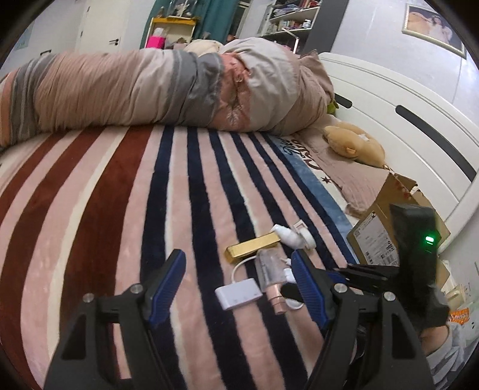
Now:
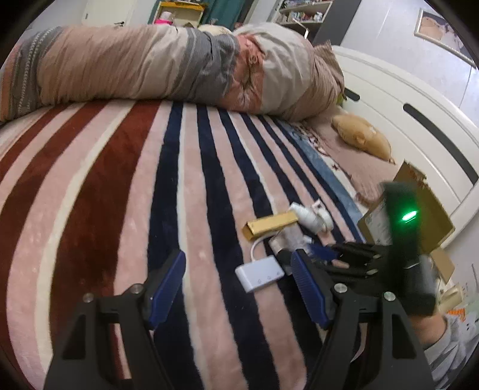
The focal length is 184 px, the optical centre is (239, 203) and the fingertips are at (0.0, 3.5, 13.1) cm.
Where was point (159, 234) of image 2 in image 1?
[149, 260]
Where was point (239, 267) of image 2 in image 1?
[219, 288]
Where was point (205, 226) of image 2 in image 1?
[190, 252]
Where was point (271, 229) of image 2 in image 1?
[252, 252]
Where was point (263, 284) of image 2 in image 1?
[241, 303]
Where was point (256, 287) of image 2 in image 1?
[233, 306]
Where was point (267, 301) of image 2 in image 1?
[245, 318]
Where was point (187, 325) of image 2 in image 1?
[173, 336]
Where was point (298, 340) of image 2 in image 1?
[274, 353]
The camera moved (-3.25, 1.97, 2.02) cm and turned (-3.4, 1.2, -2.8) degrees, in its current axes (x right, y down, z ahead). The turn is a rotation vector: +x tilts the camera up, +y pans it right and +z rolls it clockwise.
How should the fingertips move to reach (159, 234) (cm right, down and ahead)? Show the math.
Match in image 1: (149, 260)
Lens distortion: too large to triangulate
Depth by eye ≈ 18.2 cm
Right of the camera ≈ -8.6 cm
Down from the camera ≈ 3.3 cm
From the fingertips = (right, down, depth) − fingertips = (-8.6, 3.3, 18.2) − (0.0, 3.5, 13.1) = (-8.6, -0.2, 5.1) cm
Between the fingers? no
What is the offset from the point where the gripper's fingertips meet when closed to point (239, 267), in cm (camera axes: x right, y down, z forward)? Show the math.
Match in image 1: (219, 288)
Lens distortion: too large to triangulate
Depth by eye ≈ 18.0 cm
Right of the camera ≈ 0.1 cm
Down from the camera ≈ 6.6 cm
From the fingertips = (right, down, depth) − fingertips = (0.1, 6.6, 18.0) − (0.0, 3.5, 13.1) = (0.1, 3.1, 4.9) cm
Between the fingers? no
